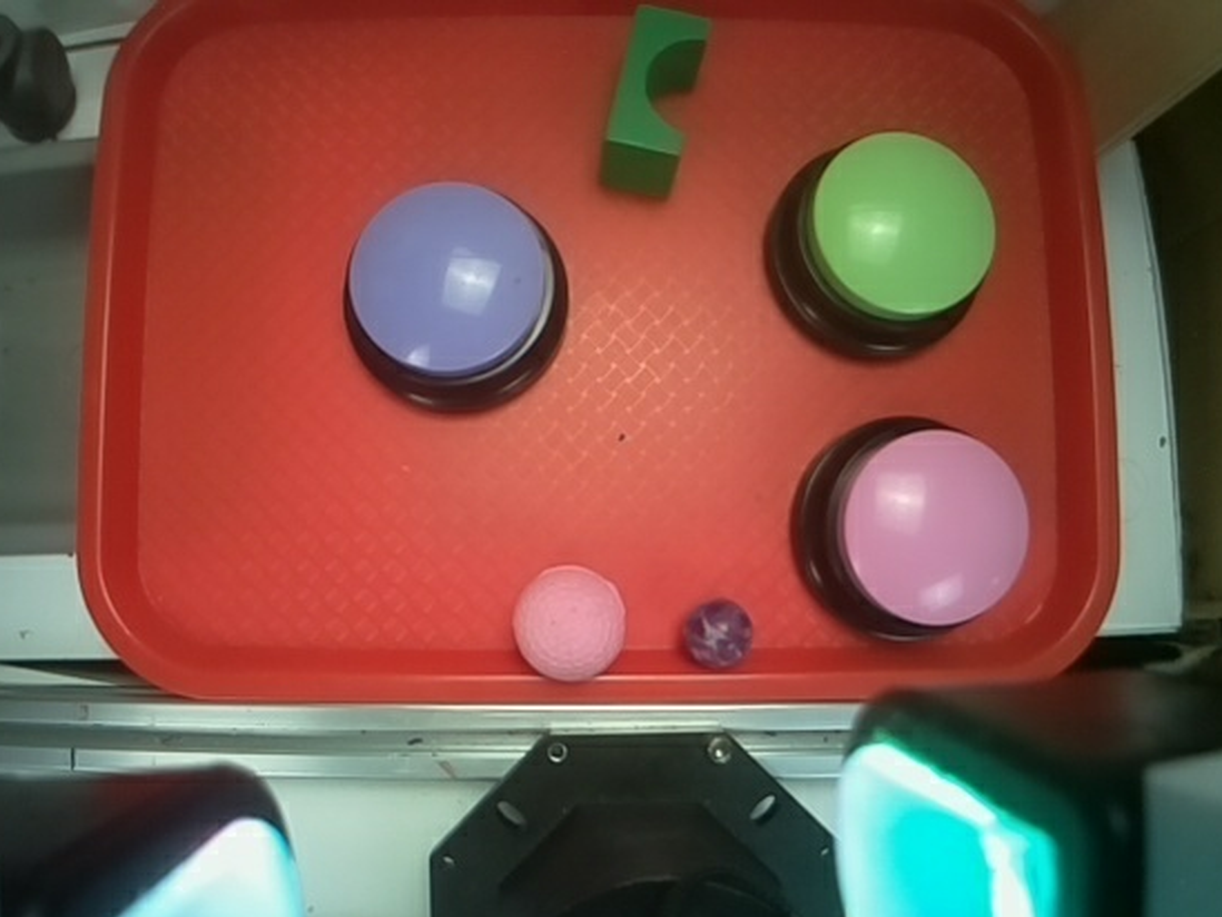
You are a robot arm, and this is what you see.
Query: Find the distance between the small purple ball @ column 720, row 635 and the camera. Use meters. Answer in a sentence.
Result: The camera sees the small purple ball @ column 720, row 635 at a depth of 0.274 m.
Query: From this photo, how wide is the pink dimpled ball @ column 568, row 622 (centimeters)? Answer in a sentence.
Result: The pink dimpled ball @ column 568, row 622 is approximately 4.1 cm in width.
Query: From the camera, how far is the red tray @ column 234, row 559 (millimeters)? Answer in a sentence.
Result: From the lens, the red tray @ column 234, row 559 is about 285 mm away.
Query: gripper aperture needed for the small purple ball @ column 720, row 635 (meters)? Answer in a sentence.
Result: The span of the small purple ball @ column 720, row 635 from edge to edge is 0.026 m.
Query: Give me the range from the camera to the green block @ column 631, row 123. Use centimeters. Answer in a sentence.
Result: Seen from the camera, the green block @ column 631, row 123 lies at a depth of 27.3 cm.
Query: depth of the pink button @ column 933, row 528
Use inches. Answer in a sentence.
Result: From where the picture was taken, the pink button @ column 933, row 528 is about 10.0 in away.
